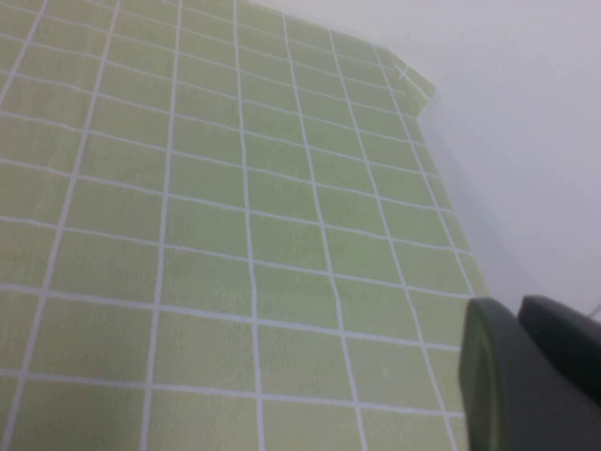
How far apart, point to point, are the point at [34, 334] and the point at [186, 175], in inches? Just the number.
5.4
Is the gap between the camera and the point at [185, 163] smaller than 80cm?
Yes
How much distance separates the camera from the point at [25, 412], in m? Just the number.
0.209
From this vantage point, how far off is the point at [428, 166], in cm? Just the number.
45.8
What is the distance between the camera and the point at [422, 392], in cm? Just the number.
28.9
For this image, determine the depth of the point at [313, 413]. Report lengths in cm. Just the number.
25.5
